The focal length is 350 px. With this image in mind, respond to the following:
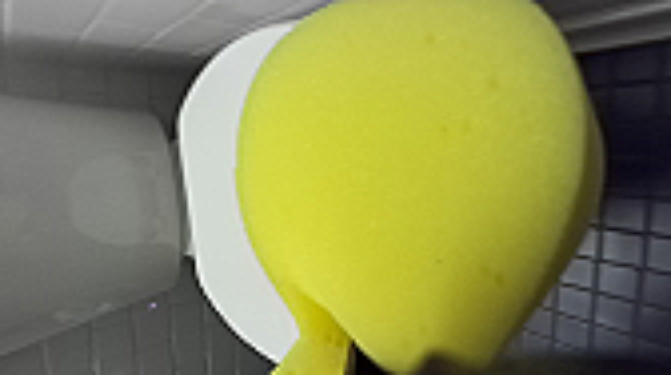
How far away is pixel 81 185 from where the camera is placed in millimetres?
534

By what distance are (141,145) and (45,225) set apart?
18.4 cm

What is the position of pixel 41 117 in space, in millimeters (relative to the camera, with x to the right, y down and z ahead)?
(-429, -111, 523)

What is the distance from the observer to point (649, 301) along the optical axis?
494 millimetres

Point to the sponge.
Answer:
[421,189]

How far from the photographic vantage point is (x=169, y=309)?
0.840 m

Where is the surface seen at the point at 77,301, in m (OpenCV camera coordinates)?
(-0.389, 0.174, 0.543)

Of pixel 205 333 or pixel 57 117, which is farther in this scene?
pixel 205 333

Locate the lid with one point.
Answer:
(209, 225)

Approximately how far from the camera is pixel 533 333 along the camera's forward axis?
615mm

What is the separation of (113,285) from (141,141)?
0.807ft

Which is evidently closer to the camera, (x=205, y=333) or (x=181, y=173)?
(x=181, y=173)

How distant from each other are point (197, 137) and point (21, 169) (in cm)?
24.4

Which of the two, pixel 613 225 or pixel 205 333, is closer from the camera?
pixel 613 225

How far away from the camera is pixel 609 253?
525 millimetres

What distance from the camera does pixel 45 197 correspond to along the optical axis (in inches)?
19.72

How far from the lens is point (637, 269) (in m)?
0.501

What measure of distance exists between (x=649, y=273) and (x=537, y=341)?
20.9 centimetres

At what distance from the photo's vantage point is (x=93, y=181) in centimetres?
54.5
